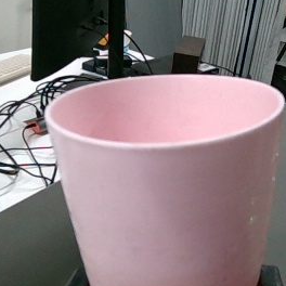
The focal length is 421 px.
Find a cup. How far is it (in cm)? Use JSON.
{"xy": [170, 196], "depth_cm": 10.0}
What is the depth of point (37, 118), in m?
1.019
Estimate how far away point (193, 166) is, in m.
0.097
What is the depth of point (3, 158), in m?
0.874
